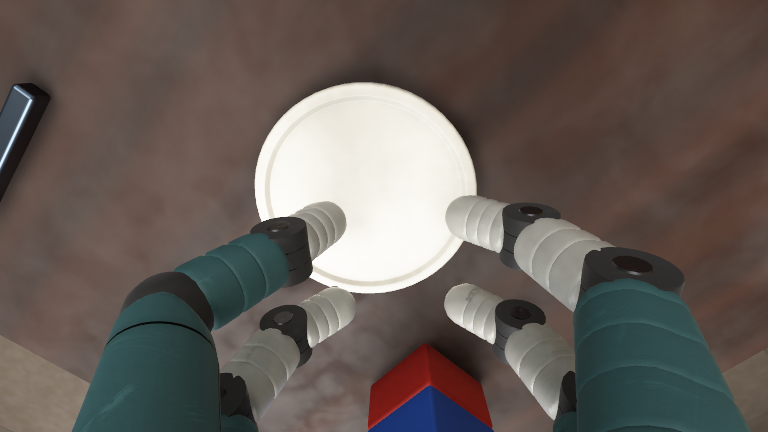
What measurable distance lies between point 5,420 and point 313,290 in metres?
2.232

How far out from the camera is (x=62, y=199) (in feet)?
0.593

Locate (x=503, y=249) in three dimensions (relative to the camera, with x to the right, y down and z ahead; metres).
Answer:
(0.036, 0.010, 0.108)

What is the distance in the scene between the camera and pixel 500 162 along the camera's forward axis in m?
0.167

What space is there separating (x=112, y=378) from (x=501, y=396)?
0.741ft

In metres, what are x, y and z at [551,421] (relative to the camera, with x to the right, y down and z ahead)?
(0.110, 0.134, 0.233)

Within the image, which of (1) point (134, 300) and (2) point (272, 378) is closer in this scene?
(1) point (134, 300)

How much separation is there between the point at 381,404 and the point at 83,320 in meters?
0.183

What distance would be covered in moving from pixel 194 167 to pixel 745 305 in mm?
298

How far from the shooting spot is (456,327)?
20.5 cm

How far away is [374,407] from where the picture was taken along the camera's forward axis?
0.673 ft

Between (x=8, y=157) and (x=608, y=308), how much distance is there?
9.43 inches

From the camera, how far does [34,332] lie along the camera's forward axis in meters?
0.216

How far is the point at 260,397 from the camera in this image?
10.0 centimetres

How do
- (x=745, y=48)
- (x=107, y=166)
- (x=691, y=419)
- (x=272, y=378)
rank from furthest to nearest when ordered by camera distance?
(x=107, y=166) > (x=745, y=48) > (x=272, y=378) > (x=691, y=419)

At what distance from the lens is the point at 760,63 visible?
0.147 m

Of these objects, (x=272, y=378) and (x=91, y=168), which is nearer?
(x=272, y=378)

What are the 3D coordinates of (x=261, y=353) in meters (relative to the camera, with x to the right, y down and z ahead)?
(-0.037, 0.042, 0.108)

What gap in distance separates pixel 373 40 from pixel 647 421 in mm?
148

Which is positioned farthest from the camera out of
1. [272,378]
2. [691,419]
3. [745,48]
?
[745,48]

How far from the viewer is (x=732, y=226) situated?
0.577ft

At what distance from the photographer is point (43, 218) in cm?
18.5

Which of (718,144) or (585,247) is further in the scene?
(718,144)
